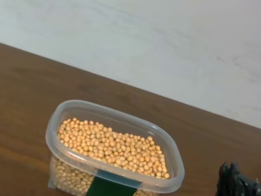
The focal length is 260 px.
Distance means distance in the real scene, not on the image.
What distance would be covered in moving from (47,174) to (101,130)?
88 millimetres

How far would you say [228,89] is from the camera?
0.679m

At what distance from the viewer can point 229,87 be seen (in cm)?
67.6

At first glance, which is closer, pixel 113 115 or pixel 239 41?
pixel 113 115

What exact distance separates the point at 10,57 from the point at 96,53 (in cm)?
19.5

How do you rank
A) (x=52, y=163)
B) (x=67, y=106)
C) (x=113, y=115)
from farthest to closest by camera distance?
(x=113, y=115) > (x=67, y=106) > (x=52, y=163)

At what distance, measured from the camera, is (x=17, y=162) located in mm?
296

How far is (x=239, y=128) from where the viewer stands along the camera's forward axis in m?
0.666

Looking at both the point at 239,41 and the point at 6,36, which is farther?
the point at 239,41

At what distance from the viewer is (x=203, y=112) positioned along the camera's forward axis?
0.667 m

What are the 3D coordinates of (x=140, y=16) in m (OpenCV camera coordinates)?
(0.019, -0.177, 0.575)

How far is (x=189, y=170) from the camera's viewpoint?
424 mm

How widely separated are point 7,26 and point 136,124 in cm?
39.9

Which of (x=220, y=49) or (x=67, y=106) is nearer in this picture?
(x=67, y=106)

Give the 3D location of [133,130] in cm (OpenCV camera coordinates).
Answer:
(0.3, 4.4, 35.4)

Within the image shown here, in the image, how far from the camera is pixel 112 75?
63.2 cm

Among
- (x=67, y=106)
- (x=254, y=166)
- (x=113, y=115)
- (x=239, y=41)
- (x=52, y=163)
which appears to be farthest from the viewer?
(x=239, y=41)

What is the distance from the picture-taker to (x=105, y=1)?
553mm

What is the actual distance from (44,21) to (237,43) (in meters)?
0.434

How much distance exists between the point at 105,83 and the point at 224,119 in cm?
30.9

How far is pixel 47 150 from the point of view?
1.098 feet

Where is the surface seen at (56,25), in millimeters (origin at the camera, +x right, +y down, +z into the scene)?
(-167, -164, 562)

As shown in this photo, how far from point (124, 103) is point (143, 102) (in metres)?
0.059
